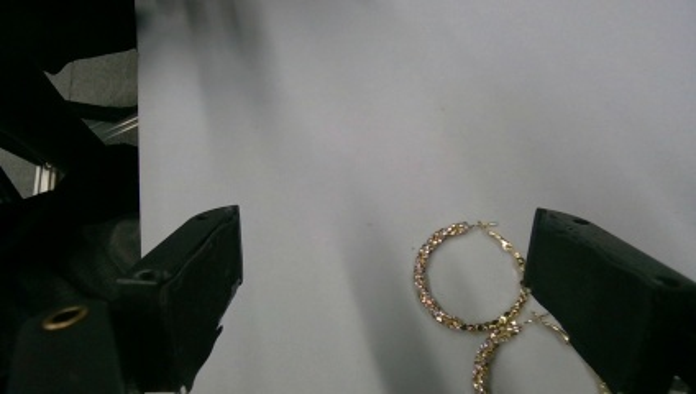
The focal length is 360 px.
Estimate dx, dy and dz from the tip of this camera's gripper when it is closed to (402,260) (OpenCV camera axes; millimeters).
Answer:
(15, 21, 42)

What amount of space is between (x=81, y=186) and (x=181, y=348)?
349 mm

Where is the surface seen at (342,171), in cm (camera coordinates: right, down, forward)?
(-0.3, -1.3, 18.1)

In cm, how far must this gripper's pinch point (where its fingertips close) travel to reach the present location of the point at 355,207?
5.8

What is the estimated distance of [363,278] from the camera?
0.510ft

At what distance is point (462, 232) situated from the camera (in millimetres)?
153

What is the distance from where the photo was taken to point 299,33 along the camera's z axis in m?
0.23

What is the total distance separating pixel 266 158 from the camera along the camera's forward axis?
0.644 ft

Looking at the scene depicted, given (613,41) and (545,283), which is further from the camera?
(613,41)

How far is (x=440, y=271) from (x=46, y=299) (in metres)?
0.32

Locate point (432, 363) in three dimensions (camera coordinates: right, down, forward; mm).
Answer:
(32, 63, 135)

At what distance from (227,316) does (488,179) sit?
134 millimetres

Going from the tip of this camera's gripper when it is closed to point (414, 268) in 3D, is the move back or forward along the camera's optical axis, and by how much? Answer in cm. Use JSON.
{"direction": "forward", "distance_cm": 3.9}

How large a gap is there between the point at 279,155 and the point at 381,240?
0.248ft

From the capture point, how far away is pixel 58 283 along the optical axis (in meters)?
0.29

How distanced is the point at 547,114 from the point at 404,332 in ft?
0.39

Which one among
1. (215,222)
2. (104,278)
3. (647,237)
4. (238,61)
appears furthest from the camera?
(104,278)

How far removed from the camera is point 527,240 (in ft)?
0.48

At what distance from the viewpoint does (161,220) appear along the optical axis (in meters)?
0.20

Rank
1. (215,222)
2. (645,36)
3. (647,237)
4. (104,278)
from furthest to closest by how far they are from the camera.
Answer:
(104,278) → (645,36) → (647,237) → (215,222)

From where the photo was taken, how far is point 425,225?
158 millimetres

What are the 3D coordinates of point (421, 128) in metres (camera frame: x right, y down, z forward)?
(0.037, -0.034, 0.180)

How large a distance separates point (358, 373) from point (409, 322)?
0.092 feet

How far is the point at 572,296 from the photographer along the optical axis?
0.08 metres

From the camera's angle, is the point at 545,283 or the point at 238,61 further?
the point at 238,61

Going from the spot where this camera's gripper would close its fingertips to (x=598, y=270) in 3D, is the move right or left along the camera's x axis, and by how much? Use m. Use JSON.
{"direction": "right", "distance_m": 0.042}

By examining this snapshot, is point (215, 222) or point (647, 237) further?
point (647, 237)
